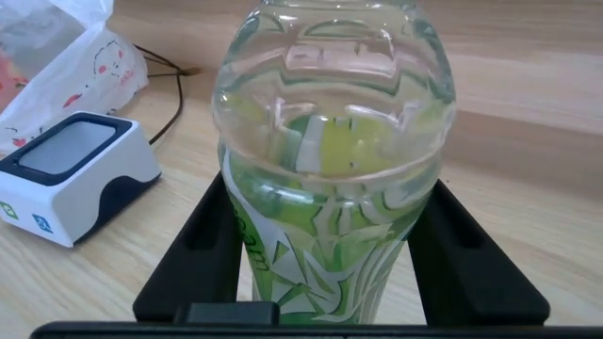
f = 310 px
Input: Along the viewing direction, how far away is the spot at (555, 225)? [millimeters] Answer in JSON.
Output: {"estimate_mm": 258}
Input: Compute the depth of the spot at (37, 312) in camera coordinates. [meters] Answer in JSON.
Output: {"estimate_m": 0.233}
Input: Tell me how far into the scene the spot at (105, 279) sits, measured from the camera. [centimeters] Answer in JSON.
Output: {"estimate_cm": 25.1}
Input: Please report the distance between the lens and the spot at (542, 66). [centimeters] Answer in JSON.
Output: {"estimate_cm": 34.3}
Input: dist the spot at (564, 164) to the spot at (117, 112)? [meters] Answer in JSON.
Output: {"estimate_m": 0.590}
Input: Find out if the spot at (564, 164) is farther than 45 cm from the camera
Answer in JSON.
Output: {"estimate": false}
